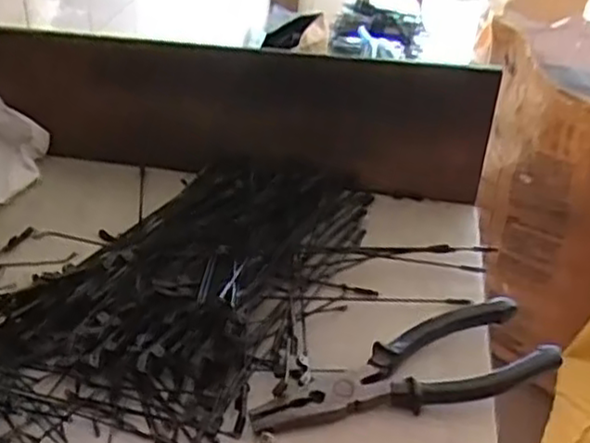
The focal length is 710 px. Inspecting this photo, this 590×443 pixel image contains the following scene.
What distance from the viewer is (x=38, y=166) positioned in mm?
584

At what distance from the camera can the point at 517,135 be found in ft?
3.62

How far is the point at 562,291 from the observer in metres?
1.25

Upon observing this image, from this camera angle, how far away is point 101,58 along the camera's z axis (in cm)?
54.6

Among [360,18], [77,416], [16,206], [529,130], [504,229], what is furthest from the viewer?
[360,18]

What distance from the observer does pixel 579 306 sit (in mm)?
1265

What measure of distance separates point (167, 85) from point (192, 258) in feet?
0.51

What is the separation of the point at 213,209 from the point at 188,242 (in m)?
0.04

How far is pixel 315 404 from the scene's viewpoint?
1.313 ft

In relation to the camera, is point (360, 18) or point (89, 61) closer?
point (89, 61)

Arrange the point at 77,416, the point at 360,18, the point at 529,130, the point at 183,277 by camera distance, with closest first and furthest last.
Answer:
the point at 77,416
the point at 183,277
the point at 529,130
the point at 360,18

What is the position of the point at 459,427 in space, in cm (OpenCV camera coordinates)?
(9.1, 11.5, 40.8)

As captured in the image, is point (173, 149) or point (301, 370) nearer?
point (301, 370)

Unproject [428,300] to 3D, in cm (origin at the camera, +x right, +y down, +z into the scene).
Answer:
(8.8, 5.2, 48.3)

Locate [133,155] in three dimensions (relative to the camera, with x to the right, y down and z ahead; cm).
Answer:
(-13.7, -5.6, 59.5)

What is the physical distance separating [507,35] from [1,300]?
932 millimetres

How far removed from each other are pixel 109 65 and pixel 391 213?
250 millimetres

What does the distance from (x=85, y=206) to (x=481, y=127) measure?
31.4 cm

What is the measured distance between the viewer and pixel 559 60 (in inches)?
49.19

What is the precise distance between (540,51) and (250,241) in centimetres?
89.1

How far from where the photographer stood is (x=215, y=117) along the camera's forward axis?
0.56 meters

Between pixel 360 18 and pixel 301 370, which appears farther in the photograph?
pixel 360 18

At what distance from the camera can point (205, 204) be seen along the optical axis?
51.2 centimetres
